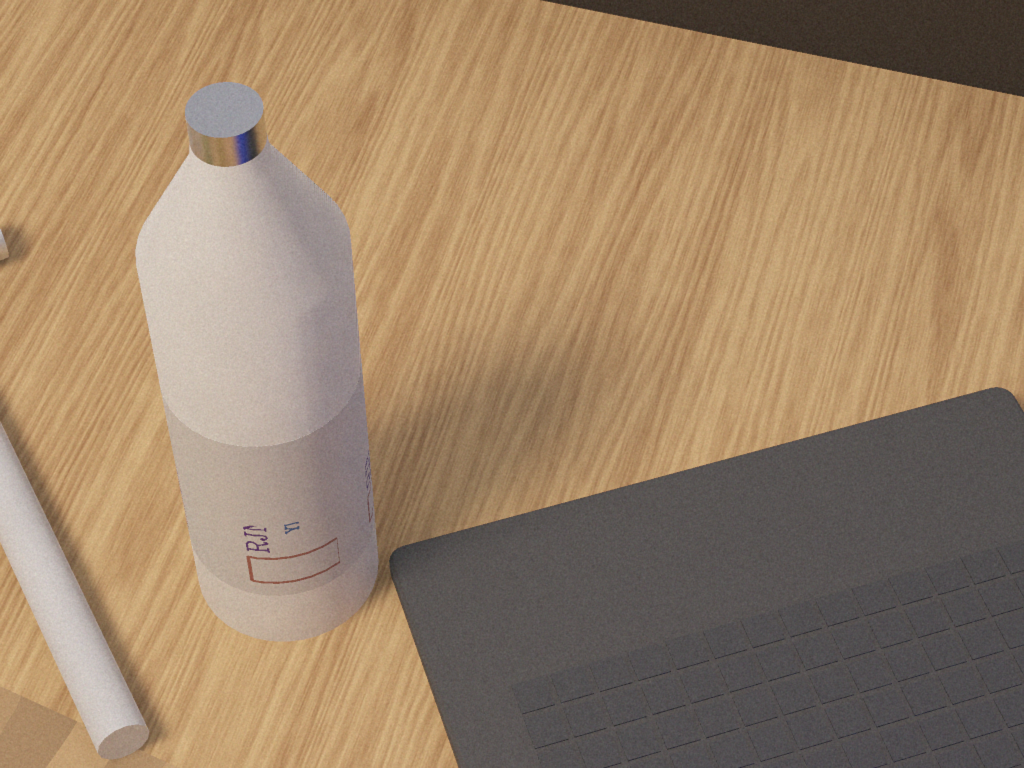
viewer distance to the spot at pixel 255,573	1049 millimeters.
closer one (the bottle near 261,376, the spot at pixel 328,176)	The bottle near 261,376.
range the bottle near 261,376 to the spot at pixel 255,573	145 millimeters.
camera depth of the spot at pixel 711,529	1119 millimeters.
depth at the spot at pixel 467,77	1331 millimeters.
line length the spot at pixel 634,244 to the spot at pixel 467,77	159 millimeters.
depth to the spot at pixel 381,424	1174 millimeters.
